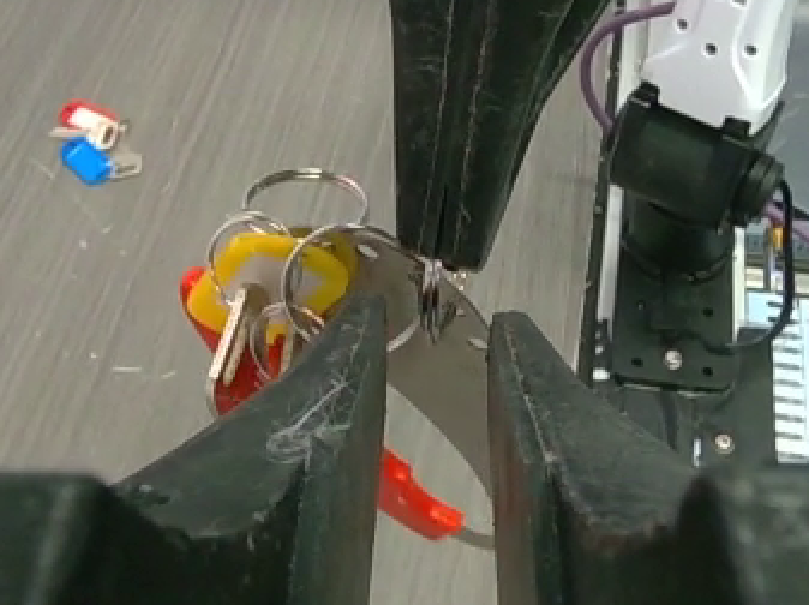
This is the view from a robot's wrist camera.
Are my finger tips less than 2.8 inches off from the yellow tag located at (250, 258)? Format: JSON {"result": true}
